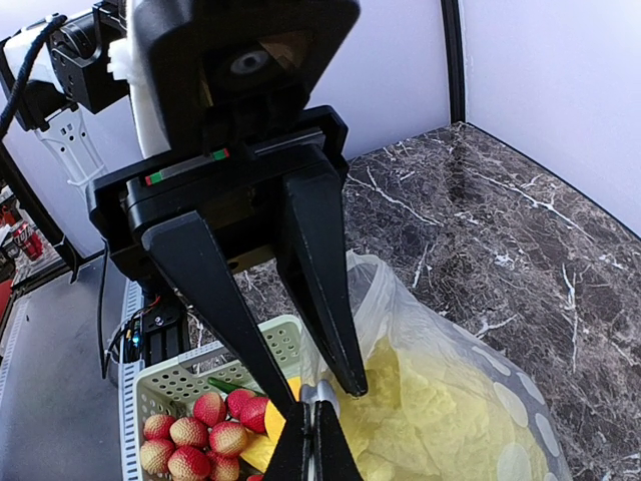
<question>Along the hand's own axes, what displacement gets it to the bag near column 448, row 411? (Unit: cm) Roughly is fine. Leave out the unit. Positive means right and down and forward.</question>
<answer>[+5, +2, +1]</answer>
